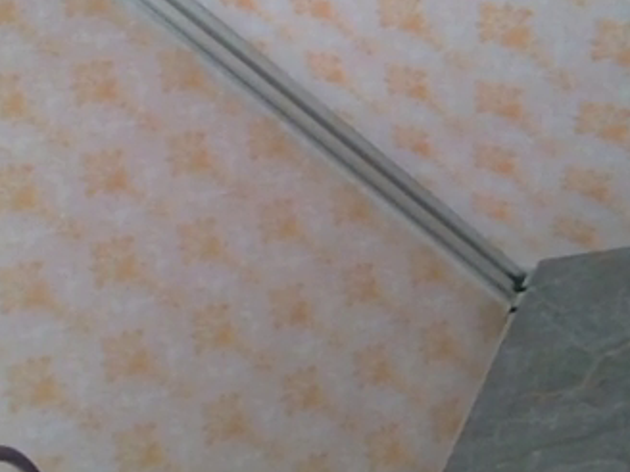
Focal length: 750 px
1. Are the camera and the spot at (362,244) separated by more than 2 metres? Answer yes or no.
no
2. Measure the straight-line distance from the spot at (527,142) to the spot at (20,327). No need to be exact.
approx. 0.52 metres
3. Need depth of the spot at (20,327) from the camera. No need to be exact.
approx. 0.71 metres
